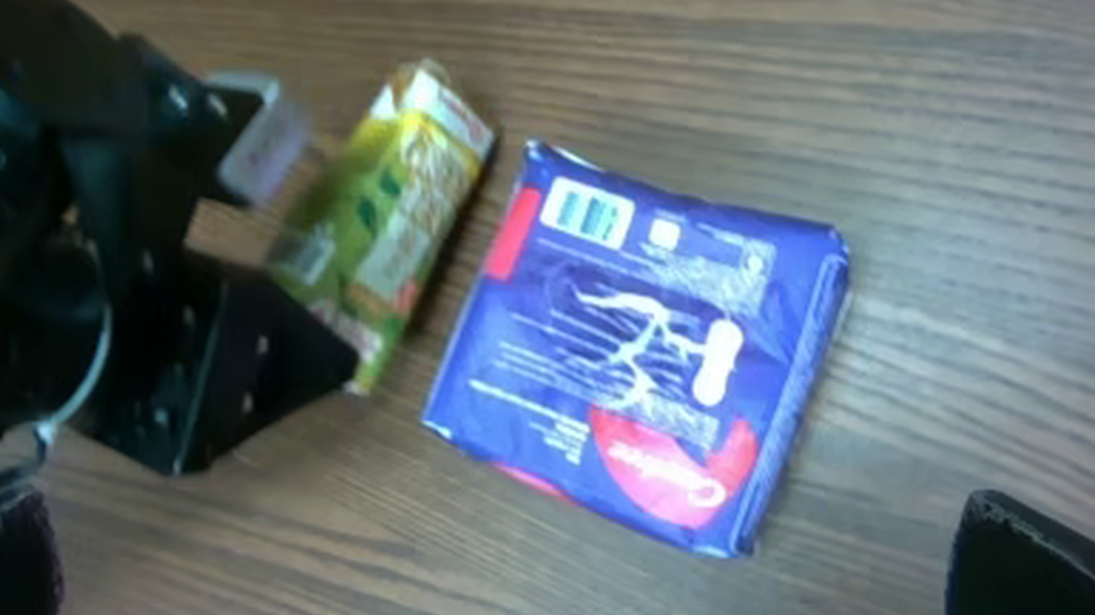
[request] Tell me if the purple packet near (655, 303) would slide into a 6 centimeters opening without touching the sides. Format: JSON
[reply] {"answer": false}
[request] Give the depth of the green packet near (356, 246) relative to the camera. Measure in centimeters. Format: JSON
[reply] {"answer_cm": 38.0}
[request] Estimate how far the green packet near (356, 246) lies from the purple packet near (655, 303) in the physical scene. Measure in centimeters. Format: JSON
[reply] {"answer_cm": 12.6}
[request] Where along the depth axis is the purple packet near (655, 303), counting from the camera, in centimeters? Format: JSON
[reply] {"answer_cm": 33.0}
